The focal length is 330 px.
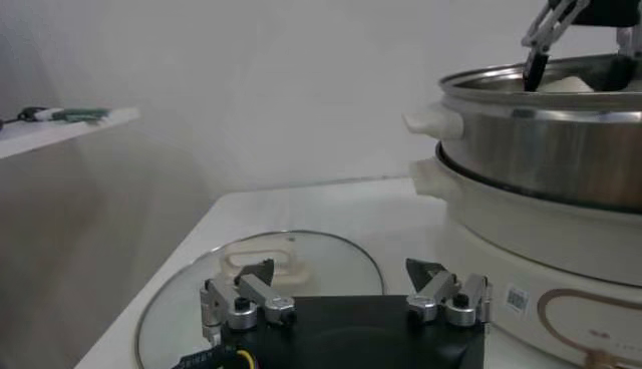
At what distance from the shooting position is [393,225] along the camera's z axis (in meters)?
0.519

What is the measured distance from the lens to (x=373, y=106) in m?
0.646

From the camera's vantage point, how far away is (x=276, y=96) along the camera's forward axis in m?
0.646

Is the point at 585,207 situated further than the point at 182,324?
No

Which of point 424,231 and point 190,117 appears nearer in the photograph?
point 424,231

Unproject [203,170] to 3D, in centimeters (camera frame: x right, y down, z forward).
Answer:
(-26.2, -3.6, 71.1)

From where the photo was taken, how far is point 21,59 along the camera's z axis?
0.636 m

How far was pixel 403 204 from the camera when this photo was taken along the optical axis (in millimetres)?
583

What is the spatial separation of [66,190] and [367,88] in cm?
70.2

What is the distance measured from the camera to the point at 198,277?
17.45 inches

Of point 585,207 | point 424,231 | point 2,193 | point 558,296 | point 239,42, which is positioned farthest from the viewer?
point 2,193

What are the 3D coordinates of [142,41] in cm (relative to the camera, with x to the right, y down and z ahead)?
(-34.1, -27.5, 61.5)

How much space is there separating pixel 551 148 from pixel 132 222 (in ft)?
2.682

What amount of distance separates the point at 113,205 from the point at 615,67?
912 millimetres

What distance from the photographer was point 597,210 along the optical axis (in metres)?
0.205

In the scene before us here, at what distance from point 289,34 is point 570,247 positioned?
546 millimetres

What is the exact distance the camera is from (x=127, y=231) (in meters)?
0.774
